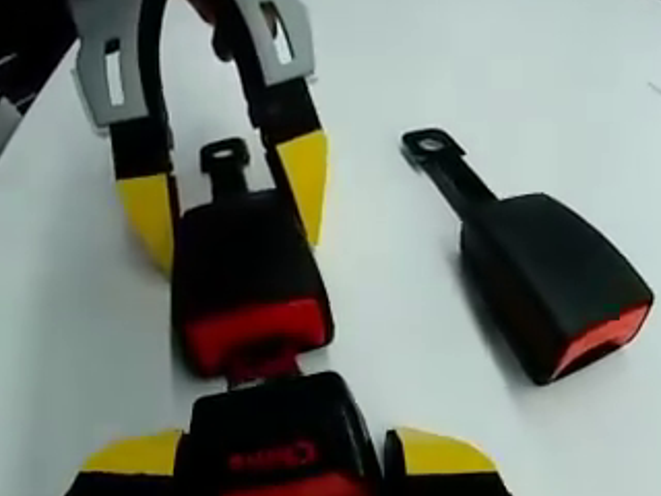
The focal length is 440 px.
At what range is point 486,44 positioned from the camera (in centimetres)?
36.6

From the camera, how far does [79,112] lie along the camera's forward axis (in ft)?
1.03

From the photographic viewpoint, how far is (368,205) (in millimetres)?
206

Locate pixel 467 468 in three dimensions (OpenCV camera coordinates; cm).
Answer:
(3.2, 4.8, 8.6)

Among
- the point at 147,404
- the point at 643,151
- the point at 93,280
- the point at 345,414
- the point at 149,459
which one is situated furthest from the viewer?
the point at 643,151

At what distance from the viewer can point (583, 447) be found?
117 mm

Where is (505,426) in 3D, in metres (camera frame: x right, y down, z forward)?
(0.058, 0.057, 0.126)

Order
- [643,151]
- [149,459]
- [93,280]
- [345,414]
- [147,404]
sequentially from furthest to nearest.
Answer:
1. [643,151]
2. [93,280]
3. [147,404]
4. [345,414]
5. [149,459]

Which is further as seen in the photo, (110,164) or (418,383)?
(110,164)

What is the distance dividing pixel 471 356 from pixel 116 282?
15.0cm

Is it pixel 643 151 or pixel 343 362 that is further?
pixel 643 151

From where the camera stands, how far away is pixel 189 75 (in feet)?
1.13

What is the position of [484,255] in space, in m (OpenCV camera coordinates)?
(0.058, 0.003, 0.157)

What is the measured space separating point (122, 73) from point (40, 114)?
267mm

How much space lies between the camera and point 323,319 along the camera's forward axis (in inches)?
5.48

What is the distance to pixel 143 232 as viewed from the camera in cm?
16.6

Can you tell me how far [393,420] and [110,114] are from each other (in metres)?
0.15

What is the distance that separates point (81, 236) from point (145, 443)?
0.483ft

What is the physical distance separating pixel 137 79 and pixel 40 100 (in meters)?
0.32

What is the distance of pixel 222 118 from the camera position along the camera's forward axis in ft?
0.91

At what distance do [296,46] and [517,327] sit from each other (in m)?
0.14

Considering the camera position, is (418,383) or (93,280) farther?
(93,280)

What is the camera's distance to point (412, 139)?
0.23m
